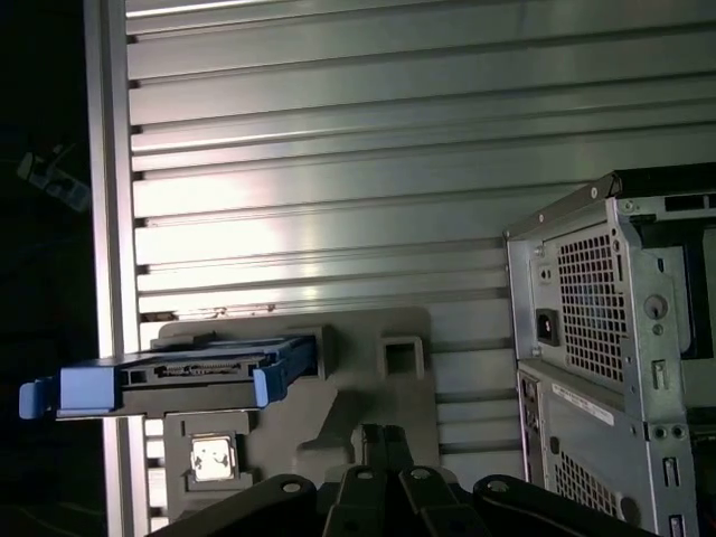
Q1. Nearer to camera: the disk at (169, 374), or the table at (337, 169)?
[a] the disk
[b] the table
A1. a

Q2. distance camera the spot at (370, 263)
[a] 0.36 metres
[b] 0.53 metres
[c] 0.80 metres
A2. a

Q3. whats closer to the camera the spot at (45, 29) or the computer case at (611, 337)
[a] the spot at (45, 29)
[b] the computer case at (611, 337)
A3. b

